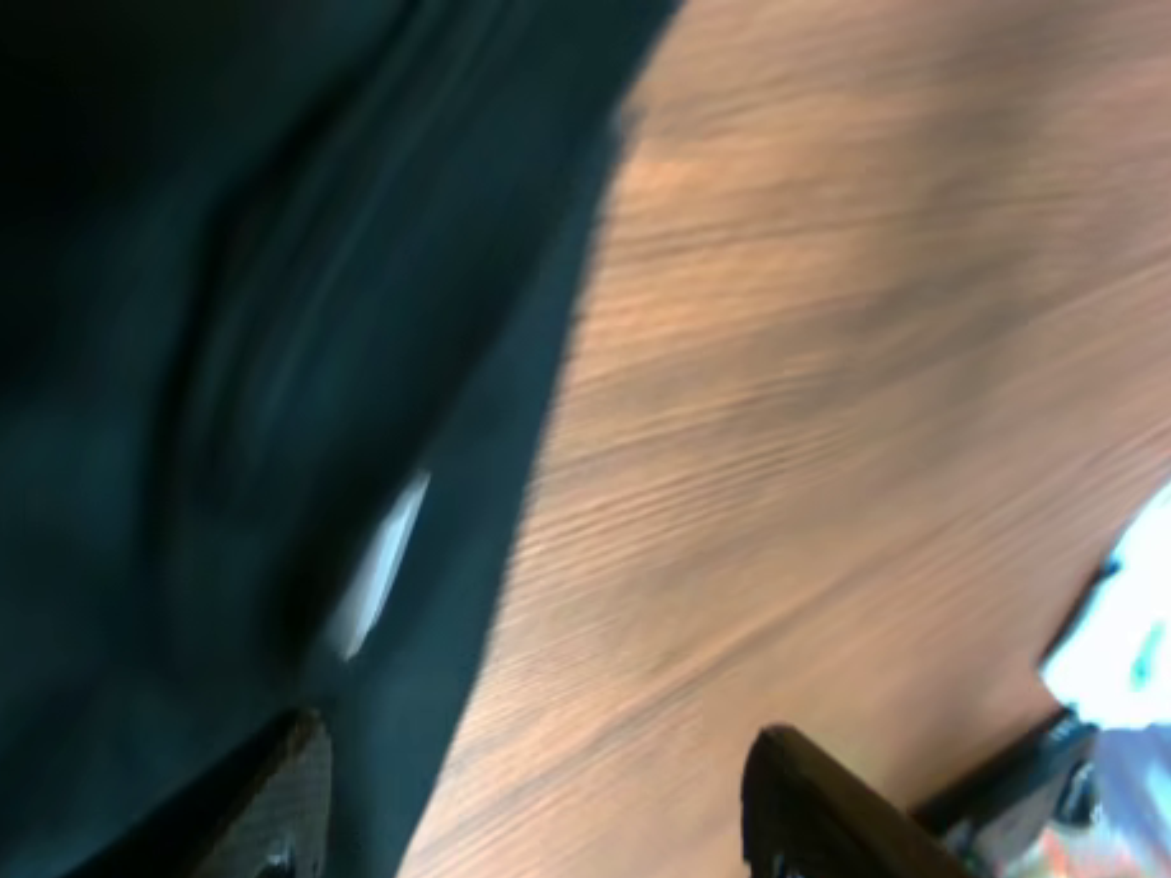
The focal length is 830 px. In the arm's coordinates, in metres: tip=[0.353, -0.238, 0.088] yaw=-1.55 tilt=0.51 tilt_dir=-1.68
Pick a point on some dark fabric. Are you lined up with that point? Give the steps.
Dark fabric: at (151, 291)
Where the gripper would land: (310, 418)
Offset right in the picture: about -0.024 m
Offset up in the picture: about 0.031 m
Picture right, in the arm's axes = (cos(yaw), sin(yaw)) = (cos(-1.55), sin(-1.55)) = (0.021, -1.000)
Picture up, in the arm's axes = (-sin(yaw), cos(yaw)) = (1.000, 0.021)
Move = offset right * picture right + offset up * picture up = -0.024 * (0.021, -1.000) + 0.031 * (1.000, 0.021) = (0.030, 0.025) m
Goal = tip + move = (0.353, -0.238) + (0.030, 0.025) = (0.383, -0.213) m
Length of the move = sqrt(0.030^2 + 0.025^2) = 0.039 m
Lined up (within 0.02 m)? 0.039 >= 0.02, so no
